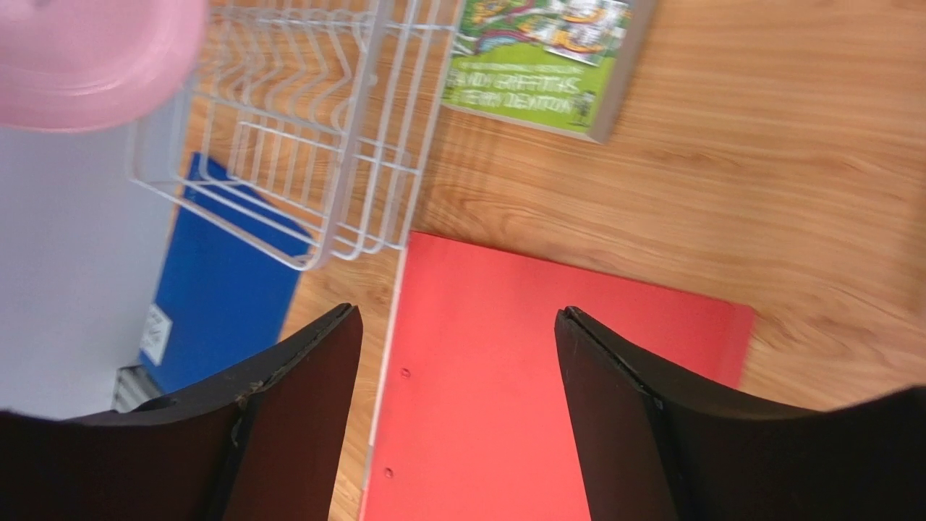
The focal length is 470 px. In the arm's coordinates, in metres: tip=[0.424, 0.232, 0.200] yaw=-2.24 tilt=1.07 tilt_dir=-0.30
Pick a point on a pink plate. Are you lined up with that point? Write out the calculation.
Pink plate: pixel (98, 55)
Where the gripper would land if lowered vertically: (615, 302)
Error right in the picture ≈ -0.264 m
Error up in the picture ≈ 0.161 m
Picture right, in the arm's axes = (cos(yaw), sin(yaw)) = (cos(-2.24), sin(-2.24)) = (-0.620, -0.784)
Picture up, in the arm's axes = (-sin(yaw), cos(yaw)) = (0.784, -0.620)
Move = error right × picture right + error up × picture up = -0.264 × (-0.620, -0.784) + 0.161 × (0.784, -0.620) = (0.290, 0.107) m
Target = tip + move = (0.424, 0.232) + (0.290, 0.107) = (0.714, 0.339) m
Distance to move = √(0.290² + 0.107²) = 0.309 m
Lined up (within 0.02 m)? 0.309 ≥ 0.02, so no
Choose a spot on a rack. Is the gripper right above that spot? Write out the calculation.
Rack: pixel (309, 103)
Where the gripper would land if lowered vertically: (615, 302)
Error right in the picture ≈ -0.300 m
Error up in the picture ≈ 0.204 m
Picture right, in the arm's axes = (cos(yaw), sin(yaw)) = (cos(-2.24), sin(-2.24)) = (-0.620, -0.784)
Picture up, in the arm's axes = (-sin(yaw), cos(yaw)) = (0.784, -0.620)
Move = error right × picture right + error up × picture up = -0.300 × (-0.620, -0.784) + 0.204 × (0.784, -0.620) = (0.346, 0.109) m
Target = tip + move = (0.424, 0.232) + (0.346, 0.109) = (0.770, 0.341) m
Distance to move = √(0.346² + 0.109²) = 0.363 m
Lined up (within 0.02 m)? 0.363 ≥ 0.02, so no
